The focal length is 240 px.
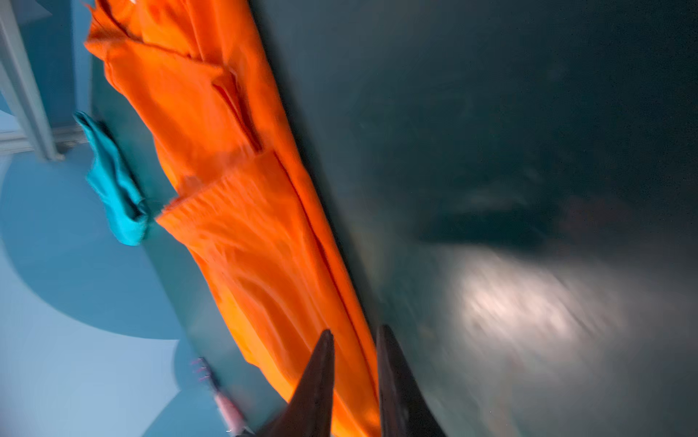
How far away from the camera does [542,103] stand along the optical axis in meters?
0.069

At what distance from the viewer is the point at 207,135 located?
17.2cm

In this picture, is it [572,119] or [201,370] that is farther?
[201,370]

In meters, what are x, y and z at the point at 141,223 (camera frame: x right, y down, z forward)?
(-0.368, 0.029, 0.433)

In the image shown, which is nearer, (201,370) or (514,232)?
(514,232)

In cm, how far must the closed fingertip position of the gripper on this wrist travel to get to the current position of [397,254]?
4.4

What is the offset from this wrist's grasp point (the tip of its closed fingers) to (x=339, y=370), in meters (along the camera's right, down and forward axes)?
(-0.005, 0.039, 0.049)

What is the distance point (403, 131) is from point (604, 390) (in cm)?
10.8

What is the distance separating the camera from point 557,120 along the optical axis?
0.068m

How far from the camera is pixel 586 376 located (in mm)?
85

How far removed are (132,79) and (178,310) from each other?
0.579 meters

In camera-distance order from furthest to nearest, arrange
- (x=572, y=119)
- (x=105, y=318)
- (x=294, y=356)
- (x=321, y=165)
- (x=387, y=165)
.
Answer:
1. (x=105, y=318)
2. (x=294, y=356)
3. (x=321, y=165)
4. (x=387, y=165)
5. (x=572, y=119)

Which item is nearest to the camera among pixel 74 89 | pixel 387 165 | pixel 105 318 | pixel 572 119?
pixel 572 119

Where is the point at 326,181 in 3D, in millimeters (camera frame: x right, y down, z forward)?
(-12, -12, 131)

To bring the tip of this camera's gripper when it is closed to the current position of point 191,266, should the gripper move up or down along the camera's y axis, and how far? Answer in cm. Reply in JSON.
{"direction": "down", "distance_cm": 3.4}

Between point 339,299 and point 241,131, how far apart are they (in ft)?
0.349

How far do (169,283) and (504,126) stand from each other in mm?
694

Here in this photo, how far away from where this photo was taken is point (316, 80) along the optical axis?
0.113 metres

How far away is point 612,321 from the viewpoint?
7.5cm

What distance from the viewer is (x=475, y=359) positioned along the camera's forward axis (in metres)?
0.110

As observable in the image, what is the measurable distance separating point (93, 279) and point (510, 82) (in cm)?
84.2

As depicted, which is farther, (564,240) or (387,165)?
(387,165)

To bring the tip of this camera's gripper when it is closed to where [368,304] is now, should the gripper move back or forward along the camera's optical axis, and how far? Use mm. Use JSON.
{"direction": "forward", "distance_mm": 49}

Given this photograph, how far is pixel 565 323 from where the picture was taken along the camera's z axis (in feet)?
0.273

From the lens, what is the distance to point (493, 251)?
0.090m

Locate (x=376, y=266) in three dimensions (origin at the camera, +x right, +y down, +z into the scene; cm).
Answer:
(1.4, 3.0, 12.9)

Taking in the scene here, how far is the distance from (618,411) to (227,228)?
0.204 meters
